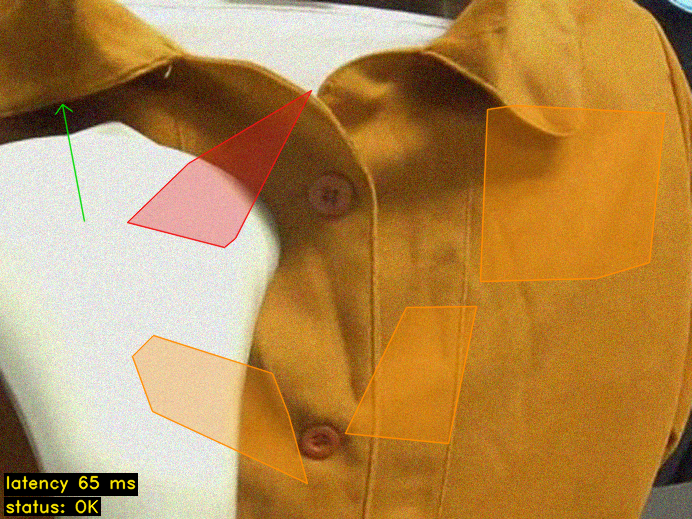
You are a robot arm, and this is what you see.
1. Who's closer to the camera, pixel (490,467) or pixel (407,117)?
Pixel (407,117) is the nearer one.
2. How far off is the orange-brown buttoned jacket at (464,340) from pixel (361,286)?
About 4.8 cm, straight-line.
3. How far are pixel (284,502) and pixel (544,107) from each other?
~18.8 cm
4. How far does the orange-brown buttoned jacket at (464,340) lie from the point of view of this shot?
Somewhere near 20.5 cm.
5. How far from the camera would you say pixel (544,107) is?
The depth is 18.7 cm.
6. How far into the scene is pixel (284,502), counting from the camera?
About 19.5 cm.
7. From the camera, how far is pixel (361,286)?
Close to 18.9 cm.
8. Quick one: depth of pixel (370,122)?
Roughly 18.0 cm from the viewpoint.
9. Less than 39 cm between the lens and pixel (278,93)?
yep
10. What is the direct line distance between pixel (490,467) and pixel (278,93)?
Somewhere around 17.7 cm.
